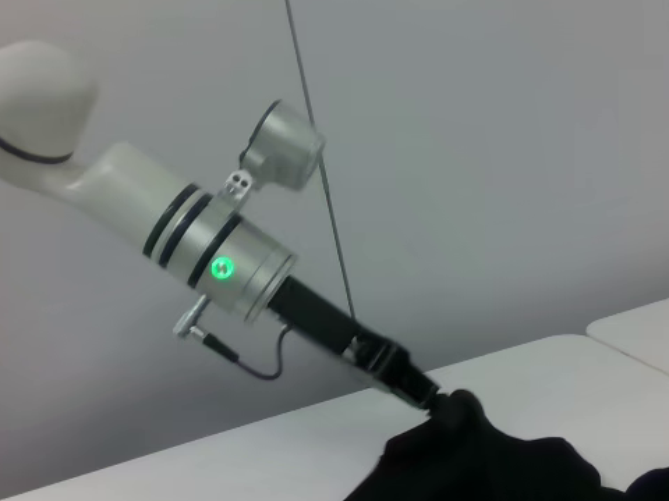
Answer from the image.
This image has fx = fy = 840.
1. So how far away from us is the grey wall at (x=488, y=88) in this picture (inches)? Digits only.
32.9
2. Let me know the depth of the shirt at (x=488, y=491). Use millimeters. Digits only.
513
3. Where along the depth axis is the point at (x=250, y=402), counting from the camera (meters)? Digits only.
0.860
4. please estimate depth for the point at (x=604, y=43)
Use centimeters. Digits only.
84.6
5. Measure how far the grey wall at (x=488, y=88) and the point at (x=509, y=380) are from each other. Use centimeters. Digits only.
28.8
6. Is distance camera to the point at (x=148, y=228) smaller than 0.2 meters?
No
